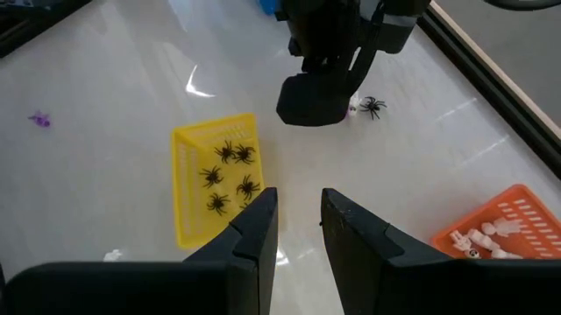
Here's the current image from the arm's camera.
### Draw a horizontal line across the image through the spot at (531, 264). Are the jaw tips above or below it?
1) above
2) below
1

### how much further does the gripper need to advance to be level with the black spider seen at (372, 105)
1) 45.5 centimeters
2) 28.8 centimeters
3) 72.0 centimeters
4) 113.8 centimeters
2

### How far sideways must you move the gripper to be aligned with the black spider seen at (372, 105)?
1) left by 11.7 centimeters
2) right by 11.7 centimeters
2

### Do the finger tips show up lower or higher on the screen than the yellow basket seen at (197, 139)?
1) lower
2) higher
1

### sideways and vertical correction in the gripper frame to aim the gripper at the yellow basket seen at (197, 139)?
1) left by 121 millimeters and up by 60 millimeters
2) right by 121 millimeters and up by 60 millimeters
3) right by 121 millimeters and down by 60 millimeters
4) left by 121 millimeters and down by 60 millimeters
4

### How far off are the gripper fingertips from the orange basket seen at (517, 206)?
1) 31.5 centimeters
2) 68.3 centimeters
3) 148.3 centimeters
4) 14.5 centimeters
1

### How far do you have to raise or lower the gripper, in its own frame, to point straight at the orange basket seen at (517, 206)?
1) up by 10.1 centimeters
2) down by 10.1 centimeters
2

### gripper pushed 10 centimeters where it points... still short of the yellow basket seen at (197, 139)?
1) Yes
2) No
1

